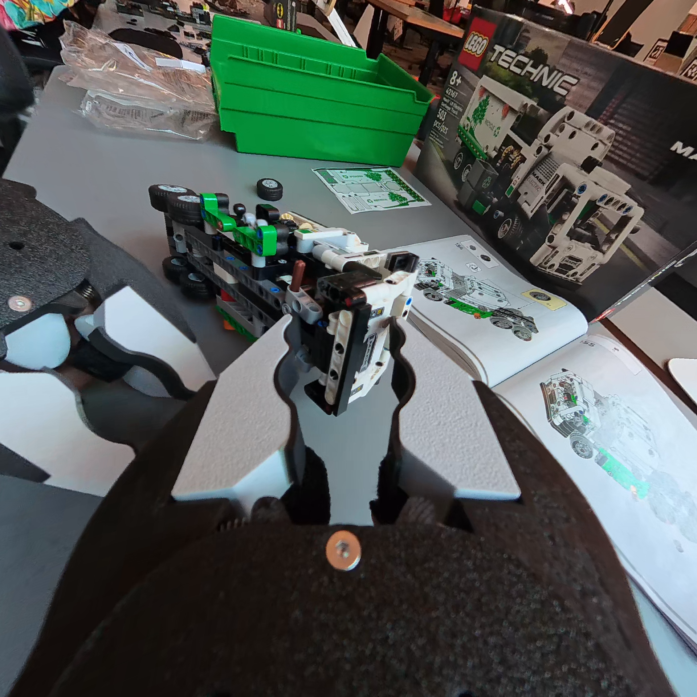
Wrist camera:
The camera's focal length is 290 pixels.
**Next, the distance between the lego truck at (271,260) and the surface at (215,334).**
~0.095m

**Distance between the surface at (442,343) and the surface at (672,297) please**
~0.883m

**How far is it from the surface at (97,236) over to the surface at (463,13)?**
~6.164m

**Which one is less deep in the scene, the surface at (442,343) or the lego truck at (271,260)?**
the lego truck at (271,260)

